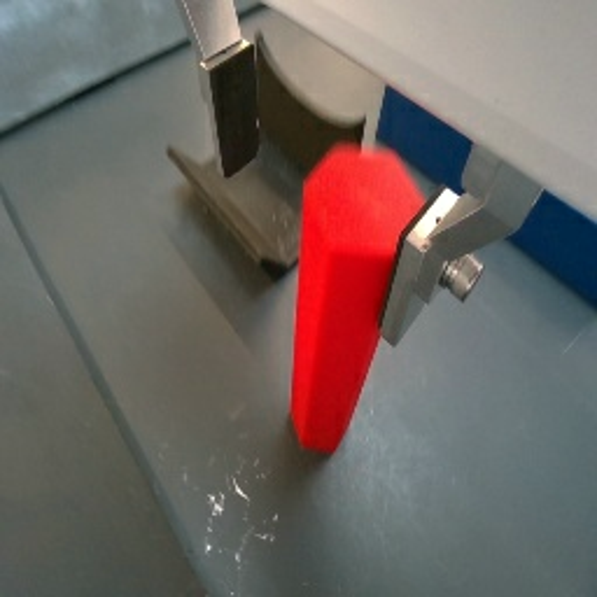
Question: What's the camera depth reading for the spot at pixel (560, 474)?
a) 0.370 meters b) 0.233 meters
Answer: b

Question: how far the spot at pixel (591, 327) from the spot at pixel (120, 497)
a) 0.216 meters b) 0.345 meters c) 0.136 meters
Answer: b

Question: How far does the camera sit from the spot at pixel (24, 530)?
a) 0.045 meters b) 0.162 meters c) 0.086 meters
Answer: b

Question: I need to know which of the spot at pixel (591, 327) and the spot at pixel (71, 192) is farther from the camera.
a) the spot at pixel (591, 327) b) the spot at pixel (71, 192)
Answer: b

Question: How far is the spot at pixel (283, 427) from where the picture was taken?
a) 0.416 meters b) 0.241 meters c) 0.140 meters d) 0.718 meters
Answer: b

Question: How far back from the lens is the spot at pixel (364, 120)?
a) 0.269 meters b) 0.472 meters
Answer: a

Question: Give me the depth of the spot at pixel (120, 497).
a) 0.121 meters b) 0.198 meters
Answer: b

